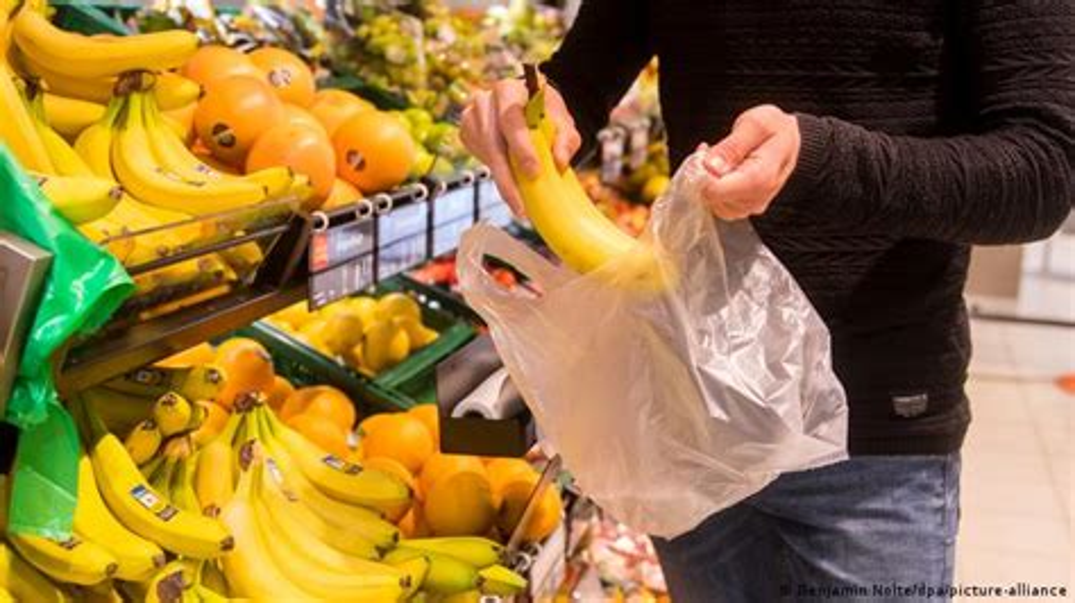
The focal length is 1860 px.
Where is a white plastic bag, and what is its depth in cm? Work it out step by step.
Location: (667, 366)
Endpoints: (459, 275), (844, 447)
Apparent size = √((844 - 459)² + (447 - 275)²) = 422 px
True size ≈ 36.8 cm
Depth = focal length · true size / apparent size = 1860 · 36.8 / 422 = 162.2 cm
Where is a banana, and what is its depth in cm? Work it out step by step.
Location: (579, 216)
Endpoints: (527, 103), (640, 289)
Apparent size = √((640 - 527)² + (289 - 103)²) = 218 px
True size ≈ 18.7 cm
Depth = focal length · true size / apparent size = 1860 · 18.7 / 218 = 159.6 cm
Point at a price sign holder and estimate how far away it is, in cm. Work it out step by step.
Location: (341, 257)
Endpoints: (320, 307), (364, 200)
Apparent size = √((364 - 320)² + (307 - 200)²) = 116 px
True size ≈ 11.8 cm
Depth = focal length · true size / apparent size = 1860 · 11.8 / 116 = 189.2 cm
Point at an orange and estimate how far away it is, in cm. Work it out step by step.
Location: (236, 116)
Endpoints: (207, 146), (266, 85)
Apparent size = √((266 - 207)² + (146 - 85)²) = 85 px
True size ≈ 9.2 cm
Depth = focal length · true size / apparent size = 1860 · 9.2 / 85 = 201.3 cm
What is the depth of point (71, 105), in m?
1.769
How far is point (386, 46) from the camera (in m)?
2.804
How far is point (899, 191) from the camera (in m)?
1.551
